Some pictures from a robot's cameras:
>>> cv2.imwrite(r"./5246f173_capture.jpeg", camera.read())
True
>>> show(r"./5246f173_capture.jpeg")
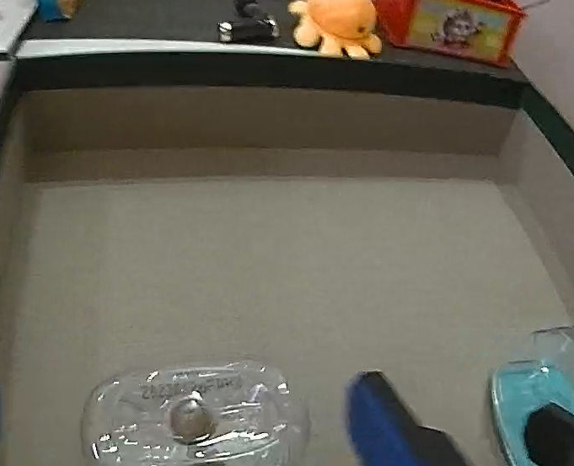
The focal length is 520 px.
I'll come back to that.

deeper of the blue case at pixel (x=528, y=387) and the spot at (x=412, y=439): The blue case at pixel (x=528, y=387)
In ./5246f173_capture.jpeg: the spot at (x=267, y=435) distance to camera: 16 cm
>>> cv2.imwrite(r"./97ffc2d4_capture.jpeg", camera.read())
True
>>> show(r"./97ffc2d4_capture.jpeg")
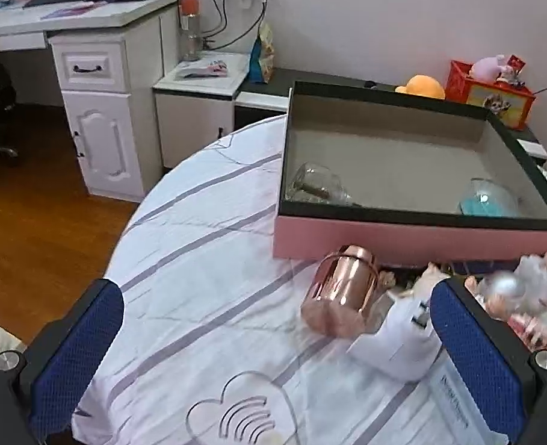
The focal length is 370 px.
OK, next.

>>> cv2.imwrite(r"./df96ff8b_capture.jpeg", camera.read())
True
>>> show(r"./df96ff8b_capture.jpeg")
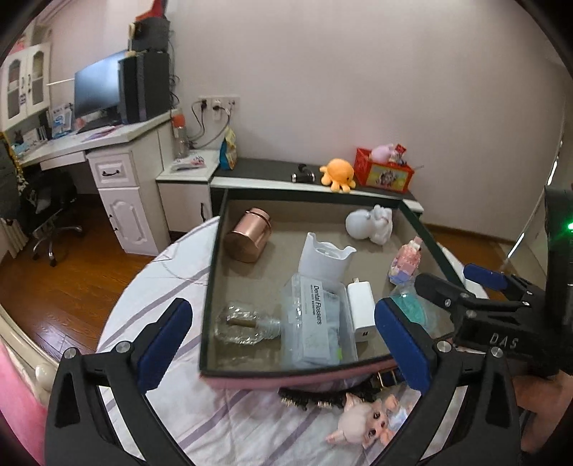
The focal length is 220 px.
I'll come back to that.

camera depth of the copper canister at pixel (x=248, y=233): 24 cm
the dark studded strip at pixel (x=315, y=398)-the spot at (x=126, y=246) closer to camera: The dark studded strip at pixel (x=315, y=398)
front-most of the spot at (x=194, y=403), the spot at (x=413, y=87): The spot at (x=194, y=403)
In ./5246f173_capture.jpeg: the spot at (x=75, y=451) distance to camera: 15 cm
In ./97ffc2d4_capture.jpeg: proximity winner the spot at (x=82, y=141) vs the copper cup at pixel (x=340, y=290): The copper cup at pixel (x=340, y=290)
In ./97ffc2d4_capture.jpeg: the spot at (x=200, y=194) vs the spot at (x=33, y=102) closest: The spot at (x=200, y=194)
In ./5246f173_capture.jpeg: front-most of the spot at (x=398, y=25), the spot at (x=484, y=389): The spot at (x=484, y=389)
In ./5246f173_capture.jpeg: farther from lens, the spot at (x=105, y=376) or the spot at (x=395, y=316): The spot at (x=395, y=316)
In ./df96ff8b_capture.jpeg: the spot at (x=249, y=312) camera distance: 17 cm
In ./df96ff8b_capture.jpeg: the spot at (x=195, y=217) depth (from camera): 114 cm
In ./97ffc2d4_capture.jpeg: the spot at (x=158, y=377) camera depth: 22 cm
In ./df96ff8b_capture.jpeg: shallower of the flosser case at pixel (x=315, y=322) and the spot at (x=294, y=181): The flosser case at pixel (x=315, y=322)
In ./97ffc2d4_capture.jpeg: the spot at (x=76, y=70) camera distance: 100 cm
